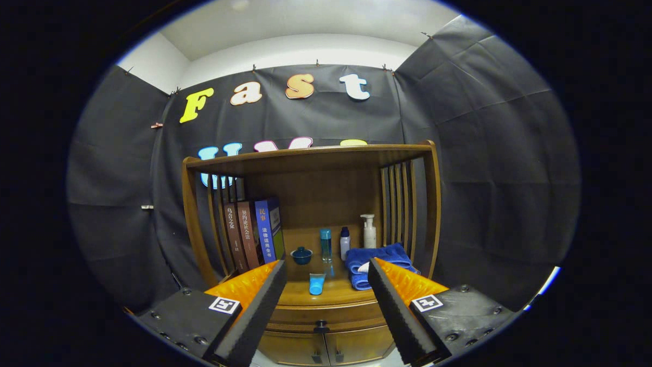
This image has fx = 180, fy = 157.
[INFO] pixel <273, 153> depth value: 37.2 centimeters
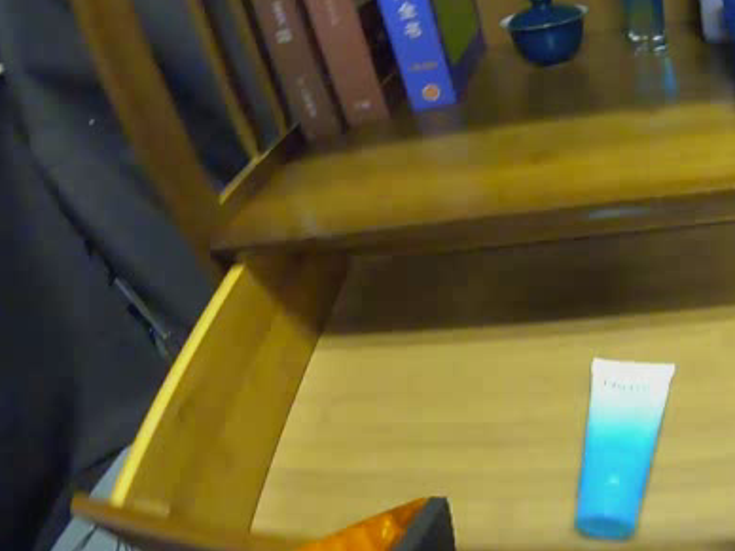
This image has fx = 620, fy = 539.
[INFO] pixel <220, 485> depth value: 33.7 centimeters
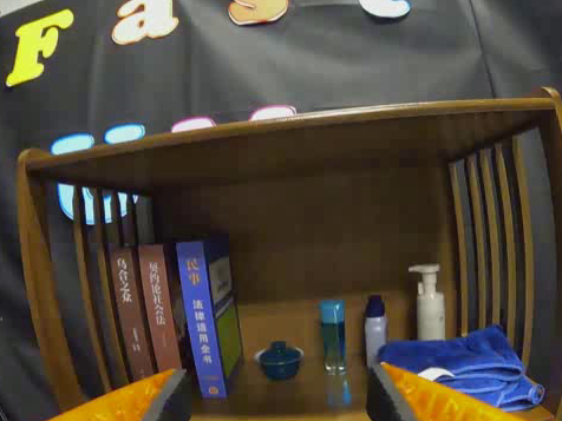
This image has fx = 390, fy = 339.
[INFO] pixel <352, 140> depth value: 45.1 centimeters
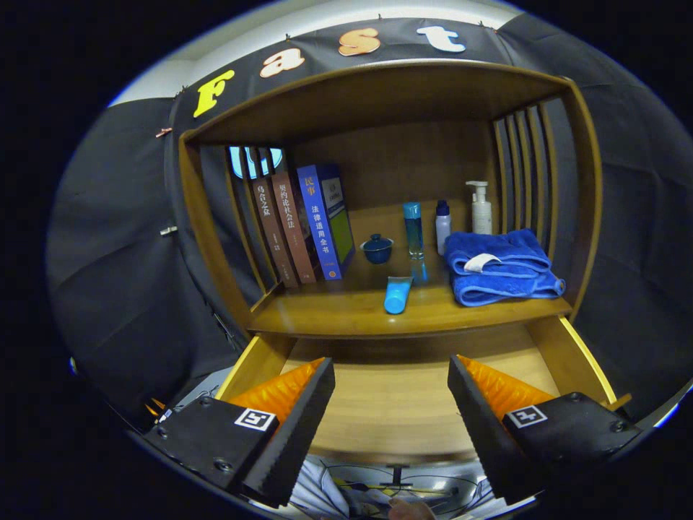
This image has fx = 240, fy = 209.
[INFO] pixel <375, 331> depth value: 31.2 centimeters
